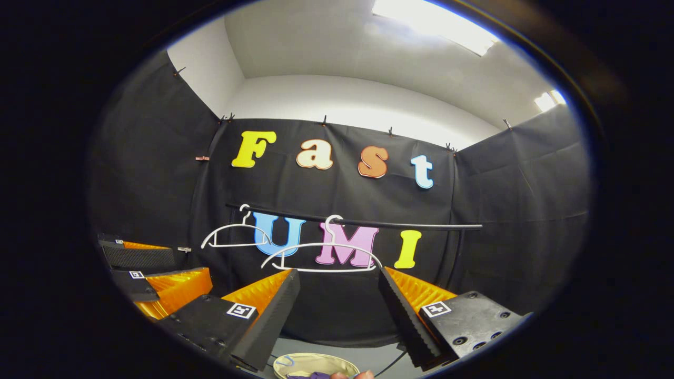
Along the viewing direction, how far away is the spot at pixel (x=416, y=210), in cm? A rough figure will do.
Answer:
Depth: 104 cm.
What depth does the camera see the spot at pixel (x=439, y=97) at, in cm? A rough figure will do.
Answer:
Somewhere near 155 cm.
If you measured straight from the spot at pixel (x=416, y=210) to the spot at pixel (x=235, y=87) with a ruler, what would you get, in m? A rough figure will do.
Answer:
The distance is about 2.23 m.
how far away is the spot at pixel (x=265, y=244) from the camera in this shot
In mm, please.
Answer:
About 877 mm.
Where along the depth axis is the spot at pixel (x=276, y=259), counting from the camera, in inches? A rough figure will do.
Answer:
Depth: 35 in.
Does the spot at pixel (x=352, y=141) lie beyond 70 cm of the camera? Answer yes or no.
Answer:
Yes.
